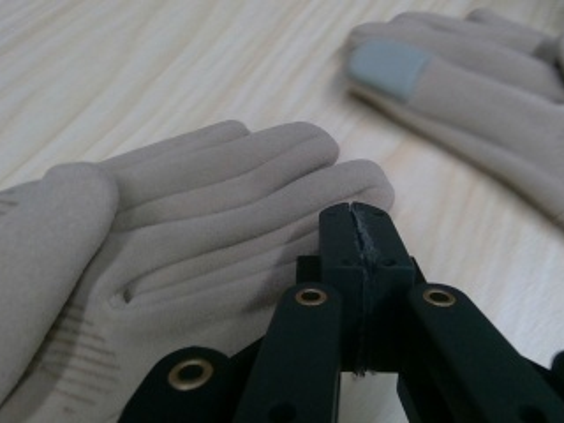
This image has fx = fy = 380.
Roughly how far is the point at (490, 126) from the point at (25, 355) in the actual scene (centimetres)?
15.4 cm
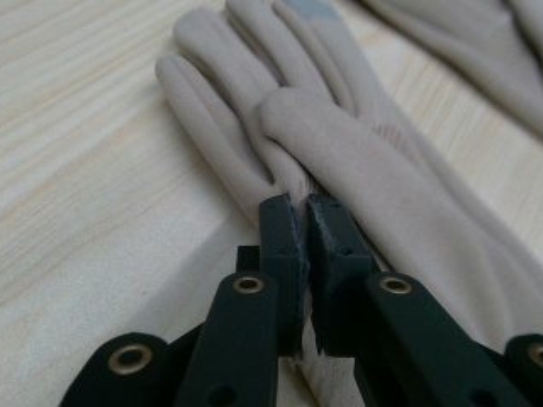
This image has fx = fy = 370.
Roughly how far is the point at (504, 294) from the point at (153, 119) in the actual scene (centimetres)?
12.5 cm
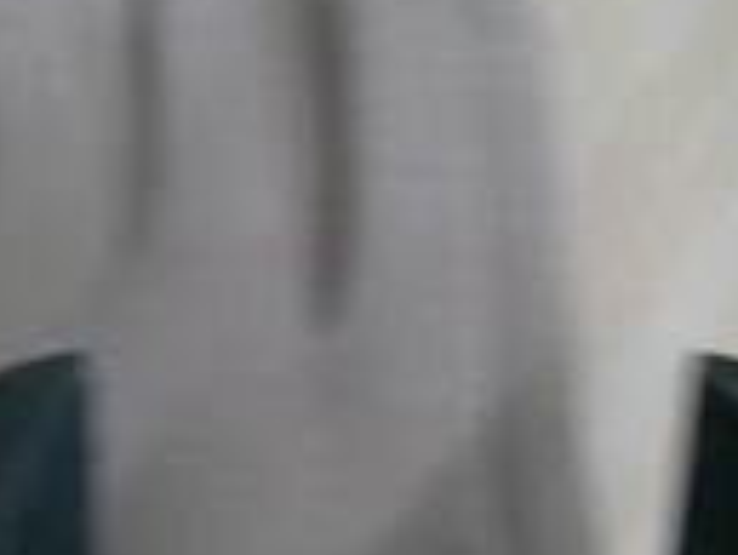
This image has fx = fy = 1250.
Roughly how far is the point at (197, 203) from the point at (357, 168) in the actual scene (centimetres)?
2.4 cm
